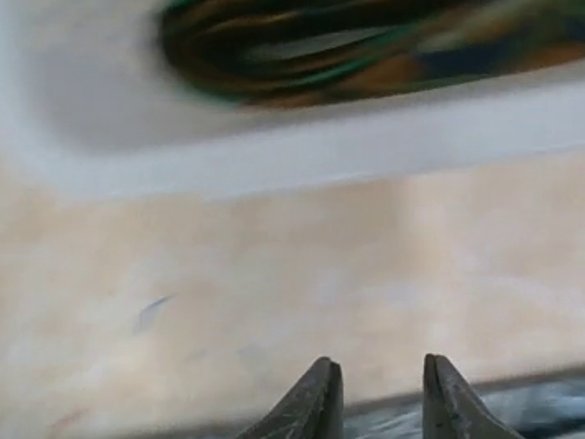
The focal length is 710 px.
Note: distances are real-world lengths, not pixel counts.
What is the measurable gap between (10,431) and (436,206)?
8.61 inches

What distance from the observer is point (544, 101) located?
0.570 ft

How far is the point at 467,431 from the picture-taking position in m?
0.10

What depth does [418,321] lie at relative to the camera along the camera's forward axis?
0.29 meters

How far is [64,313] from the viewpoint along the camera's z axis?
331mm

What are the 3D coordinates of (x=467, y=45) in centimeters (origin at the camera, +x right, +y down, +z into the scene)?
(5.3, -5.3, 21.4)

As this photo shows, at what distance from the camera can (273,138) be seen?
0.19 metres

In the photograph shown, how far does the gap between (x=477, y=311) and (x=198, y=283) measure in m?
0.12

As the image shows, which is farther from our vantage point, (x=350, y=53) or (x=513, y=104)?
(x=350, y=53)

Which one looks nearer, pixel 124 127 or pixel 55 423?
pixel 124 127

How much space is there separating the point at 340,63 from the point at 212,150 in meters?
0.06

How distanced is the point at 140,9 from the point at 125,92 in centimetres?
4.2

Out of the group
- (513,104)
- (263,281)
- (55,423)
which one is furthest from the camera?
(55,423)

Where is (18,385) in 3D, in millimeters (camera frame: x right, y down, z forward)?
(-122, 76, 338)

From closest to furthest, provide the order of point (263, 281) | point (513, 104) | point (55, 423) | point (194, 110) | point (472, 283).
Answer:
1. point (513, 104)
2. point (194, 110)
3. point (472, 283)
4. point (263, 281)
5. point (55, 423)

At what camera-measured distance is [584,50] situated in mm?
205

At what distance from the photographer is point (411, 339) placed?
28.6 cm

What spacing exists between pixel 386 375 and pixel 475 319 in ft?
0.14

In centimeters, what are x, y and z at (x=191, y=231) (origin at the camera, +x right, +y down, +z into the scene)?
(-4.2, 0.5, 31.5)

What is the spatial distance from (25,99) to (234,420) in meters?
0.16

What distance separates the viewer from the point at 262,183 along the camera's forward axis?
0.20 meters

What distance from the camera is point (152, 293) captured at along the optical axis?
0.32 m

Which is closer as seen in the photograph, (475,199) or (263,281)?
(475,199)
